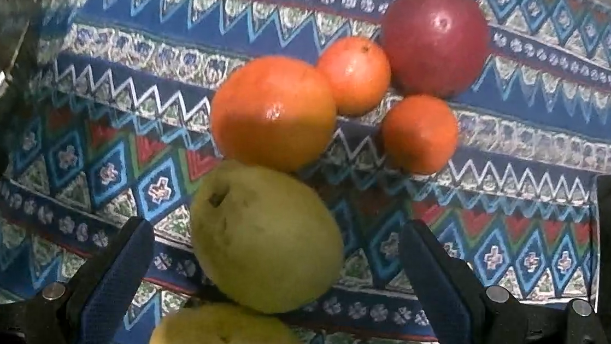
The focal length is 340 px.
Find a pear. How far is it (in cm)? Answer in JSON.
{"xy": [266, 239], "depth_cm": 12.1}
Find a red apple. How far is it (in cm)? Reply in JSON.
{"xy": [433, 31], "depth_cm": 15.7}
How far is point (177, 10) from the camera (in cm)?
23.3
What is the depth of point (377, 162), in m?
0.202
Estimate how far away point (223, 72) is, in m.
0.221
